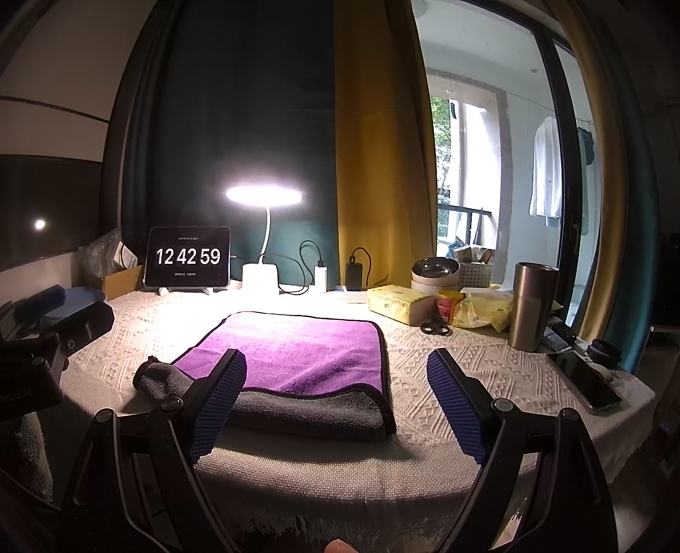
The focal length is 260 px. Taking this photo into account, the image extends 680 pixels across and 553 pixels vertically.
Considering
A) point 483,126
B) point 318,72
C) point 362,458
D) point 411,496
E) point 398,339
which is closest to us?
point 411,496

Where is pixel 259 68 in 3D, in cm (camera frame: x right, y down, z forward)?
(-22.2, -60.5, 55.3)

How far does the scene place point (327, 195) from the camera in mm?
670

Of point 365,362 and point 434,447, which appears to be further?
point 365,362

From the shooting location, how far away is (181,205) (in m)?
0.670

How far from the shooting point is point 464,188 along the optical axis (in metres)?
2.320

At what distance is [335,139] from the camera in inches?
24.78

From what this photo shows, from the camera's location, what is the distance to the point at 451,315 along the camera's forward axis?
50.4 cm

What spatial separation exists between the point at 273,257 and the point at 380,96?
1.730ft

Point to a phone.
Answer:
(587, 379)

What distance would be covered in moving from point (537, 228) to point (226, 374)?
8.933 ft

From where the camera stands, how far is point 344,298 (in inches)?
25.37

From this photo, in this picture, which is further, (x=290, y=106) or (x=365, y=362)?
(x=290, y=106)

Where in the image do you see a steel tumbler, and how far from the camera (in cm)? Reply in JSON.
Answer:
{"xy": [531, 306], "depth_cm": 35.1}

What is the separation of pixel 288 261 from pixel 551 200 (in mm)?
1839

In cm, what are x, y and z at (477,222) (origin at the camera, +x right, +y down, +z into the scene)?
(141.5, -55.1, 230.8)

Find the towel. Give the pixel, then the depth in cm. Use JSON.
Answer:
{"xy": [298, 353], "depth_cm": 38.1}

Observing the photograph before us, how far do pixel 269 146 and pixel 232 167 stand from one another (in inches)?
4.82

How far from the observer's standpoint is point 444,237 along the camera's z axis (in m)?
2.473

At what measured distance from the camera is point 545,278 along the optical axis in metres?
0.332
